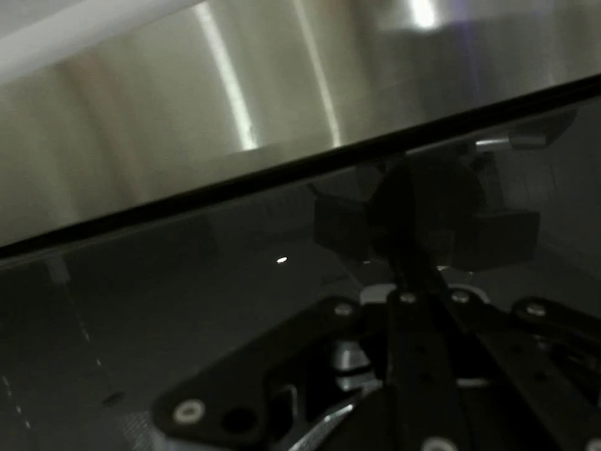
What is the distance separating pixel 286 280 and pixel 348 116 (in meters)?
0.08

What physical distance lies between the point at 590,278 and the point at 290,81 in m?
0.14

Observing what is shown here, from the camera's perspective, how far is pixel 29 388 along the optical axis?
261 millimetres

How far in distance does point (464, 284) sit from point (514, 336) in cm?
9.4

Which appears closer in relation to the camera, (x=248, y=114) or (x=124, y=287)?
(x=248, y=114)

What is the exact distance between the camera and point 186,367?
0.763 ft

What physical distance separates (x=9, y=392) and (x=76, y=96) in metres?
0.17

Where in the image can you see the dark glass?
(200, 282)

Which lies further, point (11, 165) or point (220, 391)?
point (11, 165)

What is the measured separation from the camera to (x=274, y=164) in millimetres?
204

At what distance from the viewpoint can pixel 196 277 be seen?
8.77 inches

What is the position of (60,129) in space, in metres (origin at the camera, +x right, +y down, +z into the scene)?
(-0.116, -0.047, 0.228)

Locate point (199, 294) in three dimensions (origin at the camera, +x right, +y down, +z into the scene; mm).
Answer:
(-49, 33, 224)

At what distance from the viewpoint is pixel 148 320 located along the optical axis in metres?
0.23

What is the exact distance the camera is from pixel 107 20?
227 millimetres

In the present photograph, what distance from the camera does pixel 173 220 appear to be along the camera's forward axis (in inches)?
8.70

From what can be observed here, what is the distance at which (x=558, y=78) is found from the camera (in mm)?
164

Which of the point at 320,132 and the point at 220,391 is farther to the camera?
the point at 320,132
